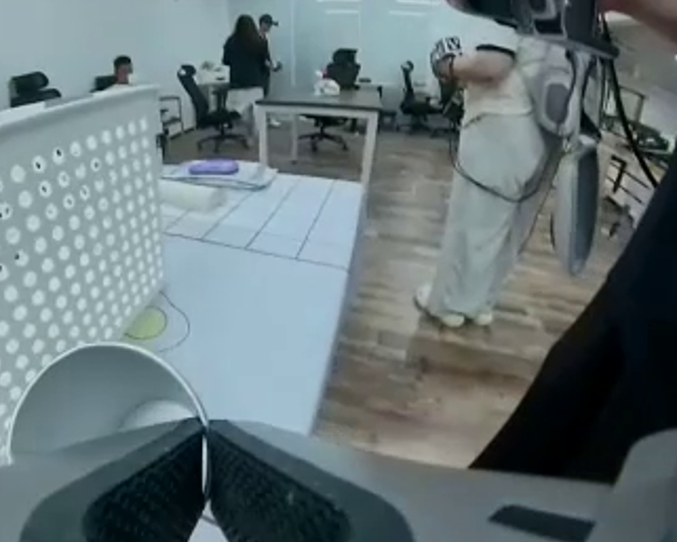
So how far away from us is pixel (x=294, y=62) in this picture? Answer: Around 15.7ft
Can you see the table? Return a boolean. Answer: True
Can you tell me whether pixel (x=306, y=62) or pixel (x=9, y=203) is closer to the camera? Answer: Pixel (x=9, y=203)
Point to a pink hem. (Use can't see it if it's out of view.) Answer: can't see it
